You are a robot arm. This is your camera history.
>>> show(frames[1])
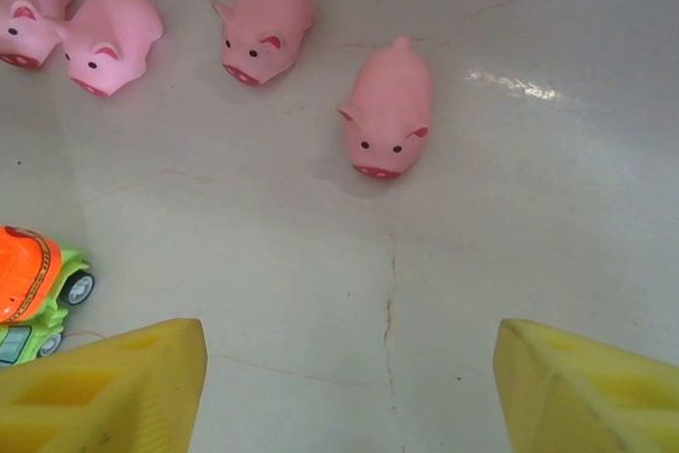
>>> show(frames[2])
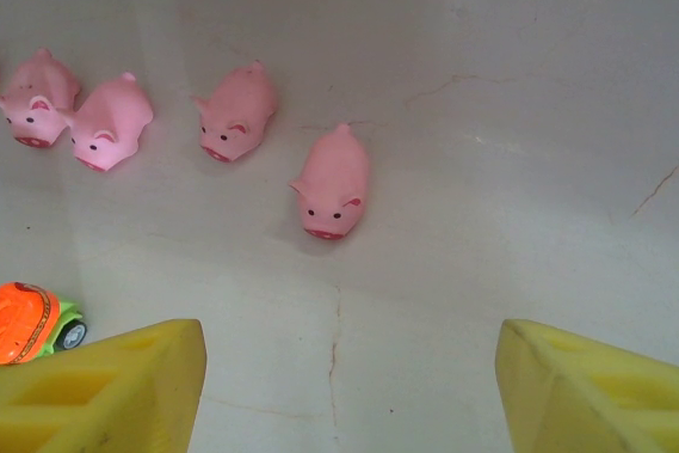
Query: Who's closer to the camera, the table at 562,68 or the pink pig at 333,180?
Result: pink pig
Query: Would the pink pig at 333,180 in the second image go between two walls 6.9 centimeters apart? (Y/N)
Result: Y.
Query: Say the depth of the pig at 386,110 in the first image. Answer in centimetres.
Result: 16.0
